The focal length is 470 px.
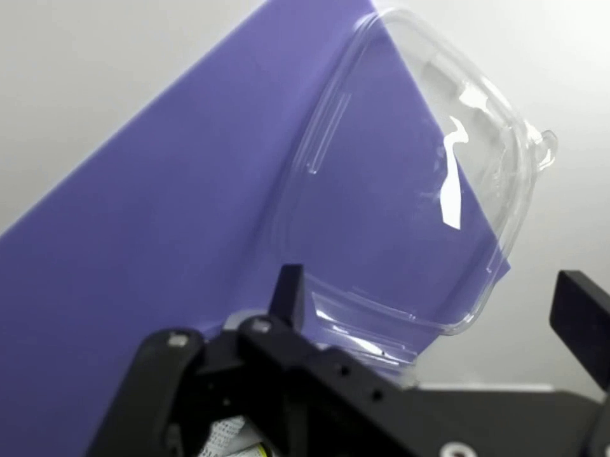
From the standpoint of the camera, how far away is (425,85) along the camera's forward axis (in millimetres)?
241

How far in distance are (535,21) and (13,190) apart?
0.881 feet

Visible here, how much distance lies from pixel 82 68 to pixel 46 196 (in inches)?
2.11

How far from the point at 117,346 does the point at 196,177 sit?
0.096 m

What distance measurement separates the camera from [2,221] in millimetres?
194

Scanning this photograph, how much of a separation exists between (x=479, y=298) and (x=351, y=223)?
15.0cm

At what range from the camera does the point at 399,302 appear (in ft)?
1.026

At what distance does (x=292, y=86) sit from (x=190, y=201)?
0.071 m

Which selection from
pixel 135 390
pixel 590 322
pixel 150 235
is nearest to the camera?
pixel 135 390

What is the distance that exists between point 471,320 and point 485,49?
209 millimetres

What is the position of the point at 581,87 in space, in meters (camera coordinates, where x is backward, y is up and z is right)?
(-0.292, 0.093, 0.181)

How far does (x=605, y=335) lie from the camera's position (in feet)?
0.405

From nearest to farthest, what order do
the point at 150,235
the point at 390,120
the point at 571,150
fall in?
the point at 150,235, the point at 390,120, the point at 571,150

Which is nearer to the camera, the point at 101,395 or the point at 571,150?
the point at 101,395

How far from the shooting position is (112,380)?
0.249 meters

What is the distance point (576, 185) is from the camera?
338 millimetres

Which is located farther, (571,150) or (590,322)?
(571,150)

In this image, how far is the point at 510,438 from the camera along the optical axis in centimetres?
8.0

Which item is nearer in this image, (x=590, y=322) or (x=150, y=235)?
(x=590, y=322)

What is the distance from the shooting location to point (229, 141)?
0.214 m

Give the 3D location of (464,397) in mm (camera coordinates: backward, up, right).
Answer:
(-91, -34, 32)

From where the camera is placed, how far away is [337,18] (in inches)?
8.16

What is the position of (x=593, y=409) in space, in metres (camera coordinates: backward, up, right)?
(-0.079, -0.032, 0.052)
